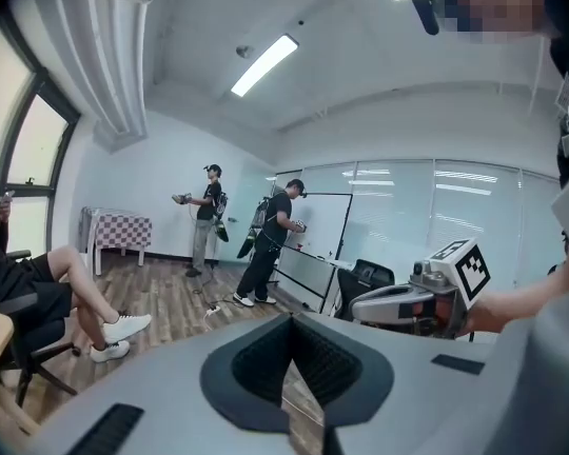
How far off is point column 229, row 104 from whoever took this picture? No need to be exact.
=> 277 cm
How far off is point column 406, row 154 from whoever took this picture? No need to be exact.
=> 168 cm
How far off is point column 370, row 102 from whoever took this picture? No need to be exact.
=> 214 cm
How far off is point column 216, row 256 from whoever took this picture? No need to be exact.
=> 316 cm
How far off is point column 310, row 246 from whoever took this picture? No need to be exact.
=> 217 cm
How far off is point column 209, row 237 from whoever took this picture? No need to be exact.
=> 304 cm
